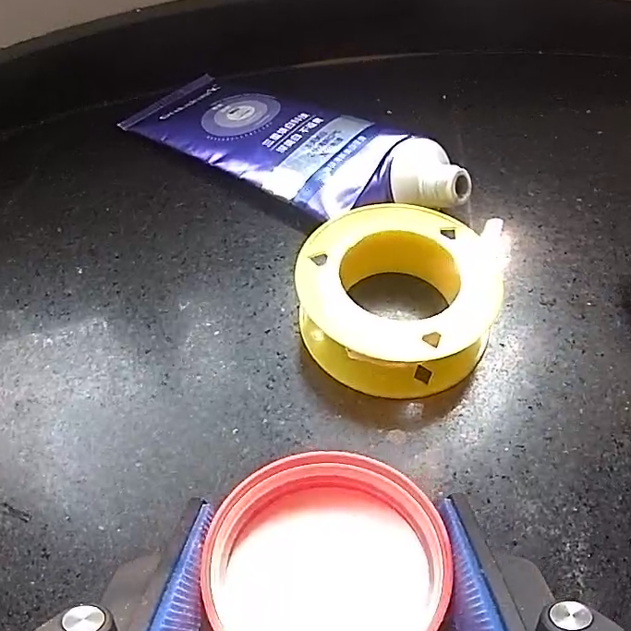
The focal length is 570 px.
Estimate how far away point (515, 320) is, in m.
0.164
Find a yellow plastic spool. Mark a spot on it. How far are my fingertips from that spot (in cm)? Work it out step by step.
Where the fingertips would meet: at (320, 516), depth ≈ 13.1 cm
Yellow plastic spool: at (377, 356), depth ≈ 13.6 cm
Ahead = object depth − fingertip depth = 13.6 − 13.1 = 0.5 cm
Right of the fingertips ≈ 1.4 cm
Down from the fingertips ≈ -3.8 cm
Distance = √(ahead² + right² + down²) = √(0.5² + 1.4² + (-3.8)²) = 4.1 cm
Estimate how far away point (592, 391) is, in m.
0.150
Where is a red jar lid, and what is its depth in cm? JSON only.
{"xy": [326, 560], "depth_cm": 11.4}
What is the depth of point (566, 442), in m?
0.142
